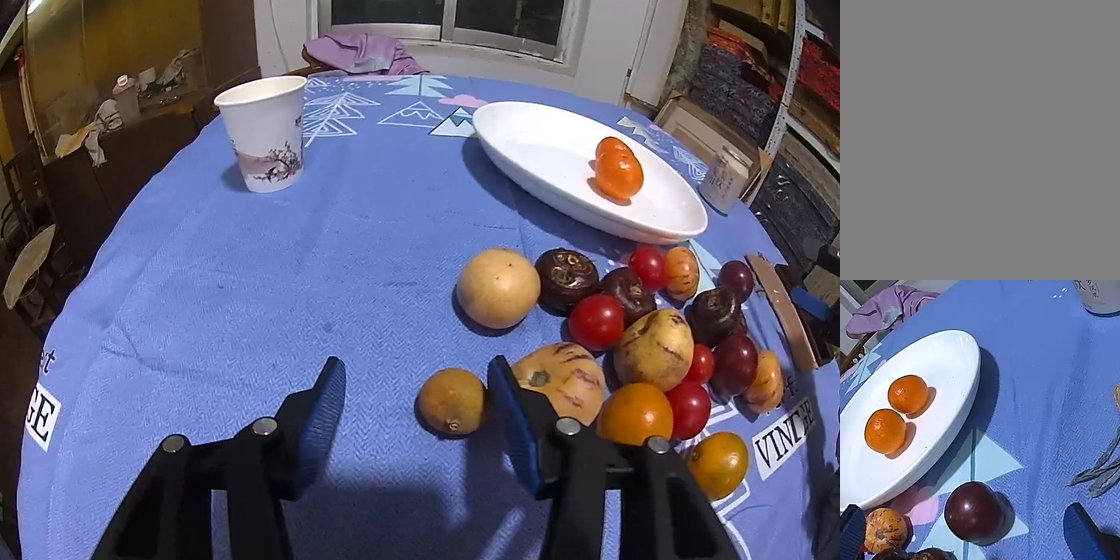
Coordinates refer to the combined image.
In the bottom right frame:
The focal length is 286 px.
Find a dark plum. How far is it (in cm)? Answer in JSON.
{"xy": [974, 512], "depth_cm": 16.8}
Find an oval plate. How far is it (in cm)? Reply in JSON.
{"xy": [960, 356], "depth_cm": 32.3}
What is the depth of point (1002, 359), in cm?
30.0
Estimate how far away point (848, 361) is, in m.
1.180
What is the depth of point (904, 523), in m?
0.226
